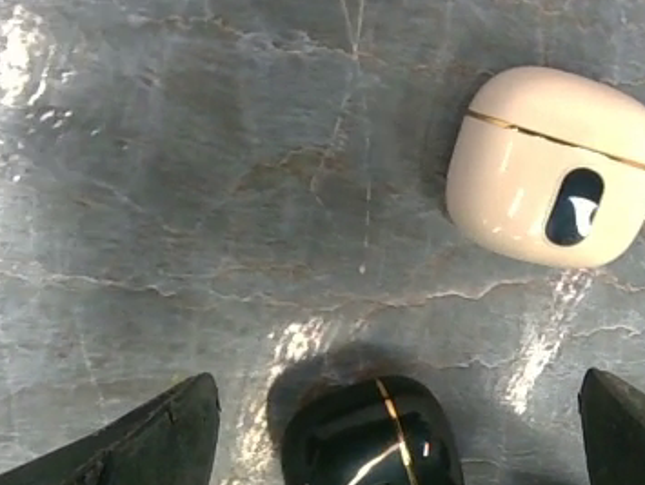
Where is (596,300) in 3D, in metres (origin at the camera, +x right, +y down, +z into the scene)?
(0.079, 0.017, 0.198)

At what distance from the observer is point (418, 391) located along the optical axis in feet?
0.573

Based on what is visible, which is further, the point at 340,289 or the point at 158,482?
the point at 340,289

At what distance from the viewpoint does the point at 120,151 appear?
0.525ft

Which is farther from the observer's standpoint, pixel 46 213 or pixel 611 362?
pixel 611 362

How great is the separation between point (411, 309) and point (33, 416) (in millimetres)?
94

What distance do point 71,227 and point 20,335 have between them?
27 millimetres

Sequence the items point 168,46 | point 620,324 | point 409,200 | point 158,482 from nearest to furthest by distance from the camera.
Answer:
point 158,482
point 168,46
point 409,200
point 620,324

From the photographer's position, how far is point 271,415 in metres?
0.184

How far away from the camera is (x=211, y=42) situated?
0.158 metres

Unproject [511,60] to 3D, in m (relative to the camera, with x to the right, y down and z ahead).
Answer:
(0.046, -0.044, 0.174)

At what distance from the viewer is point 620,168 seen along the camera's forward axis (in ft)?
0.528

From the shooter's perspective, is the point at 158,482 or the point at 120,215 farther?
the point at 120,215

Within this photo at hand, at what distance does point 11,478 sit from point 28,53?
0.297 feet

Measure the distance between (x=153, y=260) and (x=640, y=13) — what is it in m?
0.135

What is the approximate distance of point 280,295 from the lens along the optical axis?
6.94 inches

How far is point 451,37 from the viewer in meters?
0.169

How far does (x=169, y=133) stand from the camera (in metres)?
0.161

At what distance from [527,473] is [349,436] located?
7.4 centimetres

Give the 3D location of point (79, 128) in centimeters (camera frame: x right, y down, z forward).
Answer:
(-5.0, -2.3, 15.7)

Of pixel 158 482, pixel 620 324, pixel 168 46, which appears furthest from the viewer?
pixel 620 324

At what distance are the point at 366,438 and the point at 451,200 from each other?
6.0cm

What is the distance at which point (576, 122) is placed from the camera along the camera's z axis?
0.511 feet
